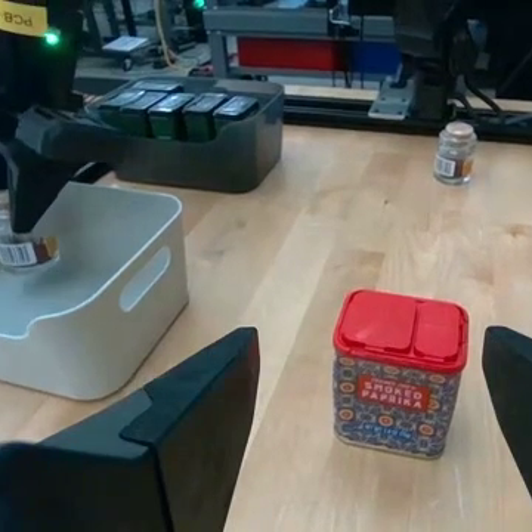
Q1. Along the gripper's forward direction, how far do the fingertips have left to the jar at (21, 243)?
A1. 24.1 cm.

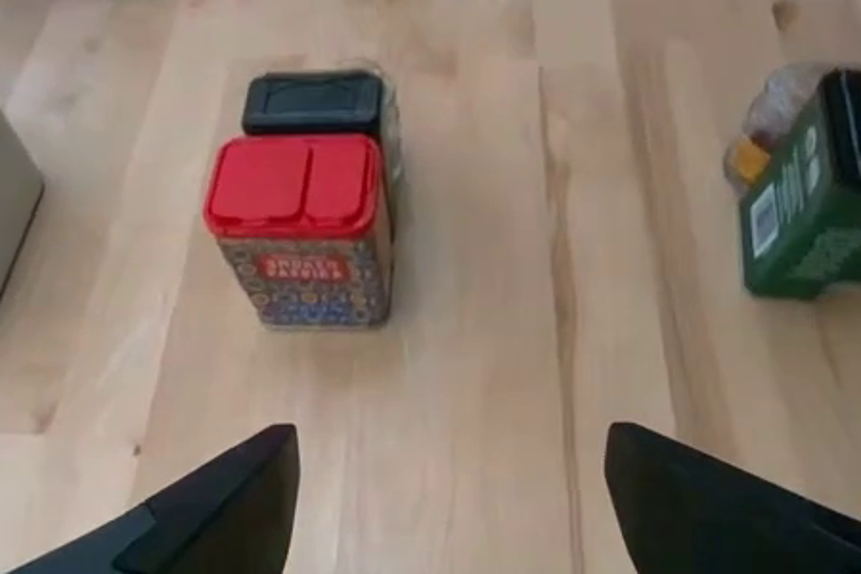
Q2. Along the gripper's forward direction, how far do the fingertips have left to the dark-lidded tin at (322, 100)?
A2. 17.4 cm.

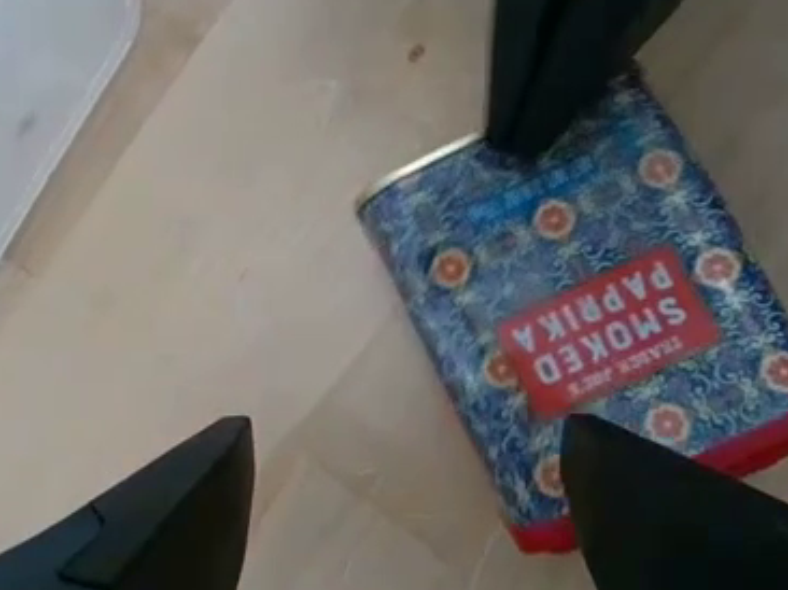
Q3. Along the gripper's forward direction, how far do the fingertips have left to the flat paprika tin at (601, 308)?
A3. 2.9 cm.

